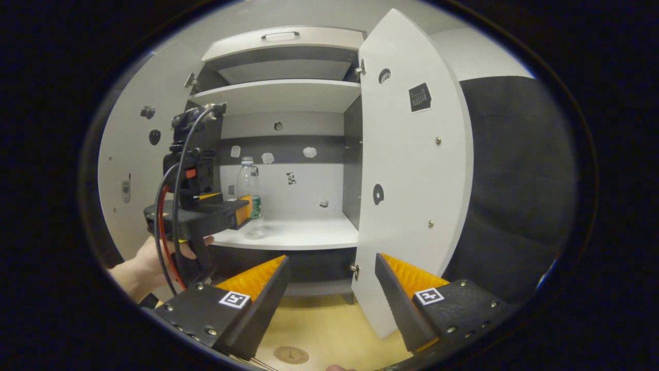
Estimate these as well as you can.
[INFO] the spot at pixel <409, 138> depth estimate: 193 millimetres
[INFO] depth of the spot at pixel <221, 130>: 492 millimetres
[INFO] depth order the spot at pixel <390, 253> vs the spot at pixel <302, 225> - farther: The spot at pixel <302, 225>
[INFO] distance between the spot at pixel <221, 130> and the spot at pixel <298, 134>: 312 millimetres
